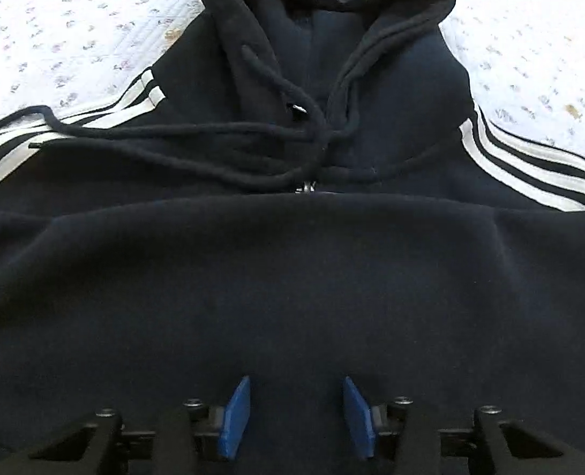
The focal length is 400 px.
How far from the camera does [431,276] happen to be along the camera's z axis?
5.97 inches

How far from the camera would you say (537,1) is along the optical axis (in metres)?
0.479

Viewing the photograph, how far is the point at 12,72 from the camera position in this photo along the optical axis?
29.0 centimetres

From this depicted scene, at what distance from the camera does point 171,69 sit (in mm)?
219

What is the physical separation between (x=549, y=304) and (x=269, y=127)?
164mm

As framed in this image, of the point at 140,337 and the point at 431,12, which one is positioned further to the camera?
the point at 431,12

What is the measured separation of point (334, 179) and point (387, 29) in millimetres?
143

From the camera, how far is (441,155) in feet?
0.725

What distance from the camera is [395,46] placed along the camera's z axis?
25.7 centimetres

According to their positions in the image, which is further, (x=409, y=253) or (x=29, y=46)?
(x=29, y=46)

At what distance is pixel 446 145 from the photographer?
8.76 inches

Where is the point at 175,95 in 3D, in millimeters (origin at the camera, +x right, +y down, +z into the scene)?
(-68, -85, 217)

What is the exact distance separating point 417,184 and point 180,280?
0.461ft

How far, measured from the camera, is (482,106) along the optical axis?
0.971 ft

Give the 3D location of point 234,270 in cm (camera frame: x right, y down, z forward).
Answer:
(-2.1, 1.2, 14.4)

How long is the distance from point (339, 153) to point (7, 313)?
18.5 cm

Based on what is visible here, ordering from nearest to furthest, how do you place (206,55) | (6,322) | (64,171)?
1. (6,322)
2. (64,171)
3. (206,55)

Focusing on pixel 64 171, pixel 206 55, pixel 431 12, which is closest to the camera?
pixel 64 171

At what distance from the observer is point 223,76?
0.767 ft

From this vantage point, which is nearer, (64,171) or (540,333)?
(540,333)

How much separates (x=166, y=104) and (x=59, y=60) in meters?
0.191

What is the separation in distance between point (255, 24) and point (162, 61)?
63 mm

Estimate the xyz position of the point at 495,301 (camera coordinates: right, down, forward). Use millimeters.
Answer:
(85, 25, 149)
